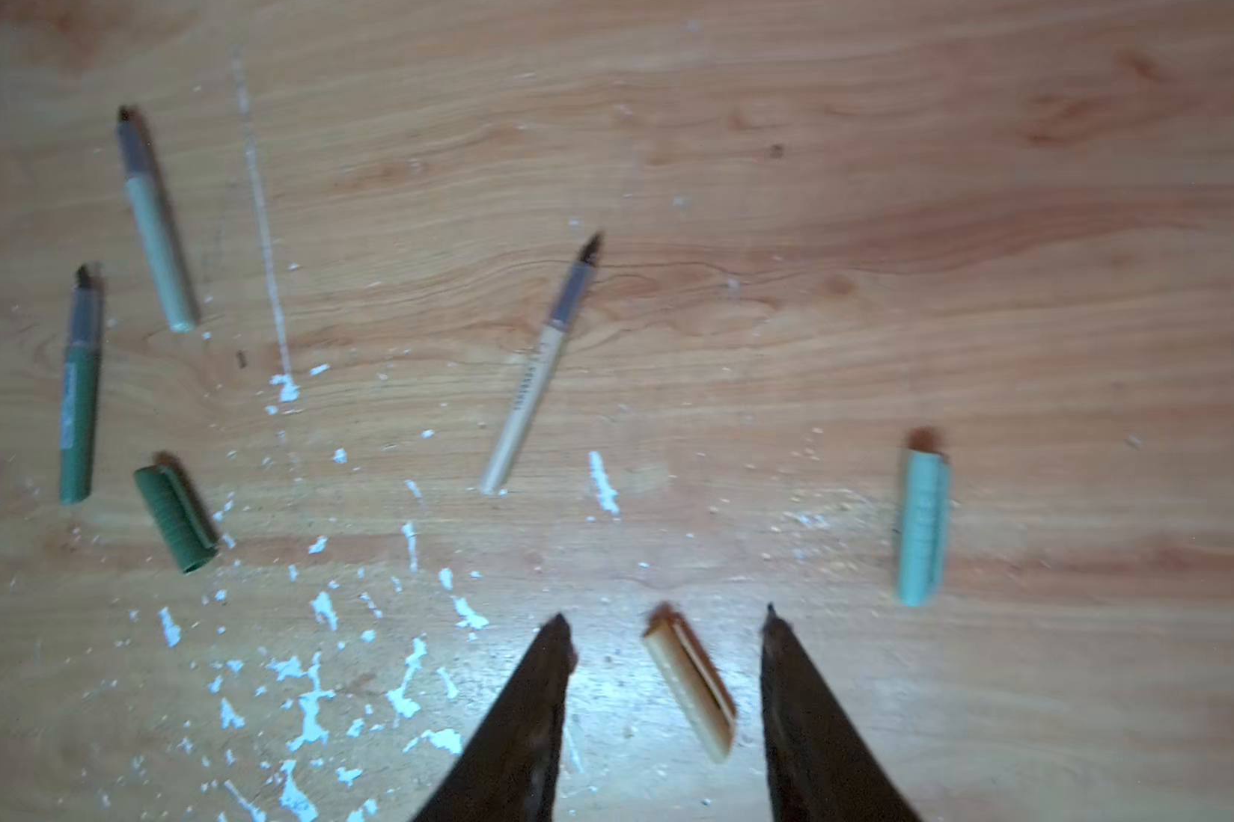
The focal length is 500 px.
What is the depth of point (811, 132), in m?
0.222
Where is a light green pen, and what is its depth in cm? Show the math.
Position in the image: (149, 206)
Edges: (119, 108), (185, 331)
Apparent size = sqrt((185 - 119)^2 + (331 - 108)^2) = 233 px
Actual size ≈ 12.3 cm
Depth = focal length * actual size / apparent size = 500 * 12.3 / 233 = 26.4 cm
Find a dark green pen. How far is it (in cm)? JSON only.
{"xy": [84, 340], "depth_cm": 27.7}
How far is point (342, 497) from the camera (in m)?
0.256
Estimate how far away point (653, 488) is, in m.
0.231
